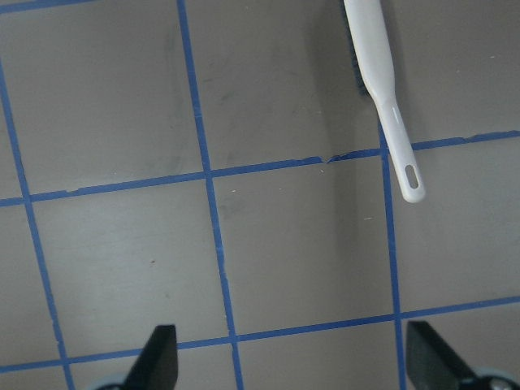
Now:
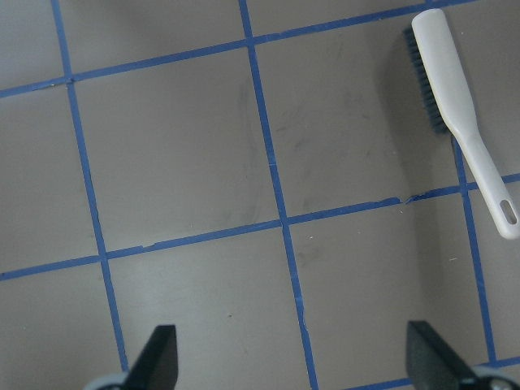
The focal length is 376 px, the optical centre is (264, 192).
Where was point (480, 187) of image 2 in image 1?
[391, 152]
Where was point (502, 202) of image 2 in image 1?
[407, 167]
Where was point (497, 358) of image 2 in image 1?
[401, 311]
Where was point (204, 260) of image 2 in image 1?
[128, 207]
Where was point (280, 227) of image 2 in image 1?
[204, 180]
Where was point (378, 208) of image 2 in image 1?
[300, 166]
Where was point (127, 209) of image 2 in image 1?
[50, 153]
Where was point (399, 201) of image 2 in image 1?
[320, 161]
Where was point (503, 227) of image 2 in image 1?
[405, 191]
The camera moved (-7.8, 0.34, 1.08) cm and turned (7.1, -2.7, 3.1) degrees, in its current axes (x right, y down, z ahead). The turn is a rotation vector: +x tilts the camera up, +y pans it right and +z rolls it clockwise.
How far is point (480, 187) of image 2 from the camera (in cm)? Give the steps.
Match in image 1: (391, 152)
Lens distortion: small
Corrected for the turn = (391, 152) rotated by (-7.1, 2.7, -3.1) degrees = (409, 191)
Parallax in x = 409 - 480 = -71 px
Pixels from centre = 409 - 264 = 145 px
Depth = (focal length * move right - pixels from centre * move ahead) / parallax = (376 * (-7.8) - 145 * 1.08) / (-71) = (-2932.8 - 156.6) / (-71) = -3089.4 / (-71) = 43.5 cm
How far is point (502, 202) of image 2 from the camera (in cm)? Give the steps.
Match in image 1: (407, 167)
Lens distortion: small
Corrected for the turn = (407, 167) rotated by (-7.1, 2.7, -3.1) degrees = (427, 205)
Parallax in x = 427 - 502 = -75 px
Pixels from centre = 427 - 264 = 163 px
Depth = (focal length * move right - pixels from centre * move ahead) / parallax = (376 * (-7.8) - 163 * 1.08) / (-75) = (-2932.8 - 176.04) / (-75) = -3108.84 / (-75) = 41.5 cm
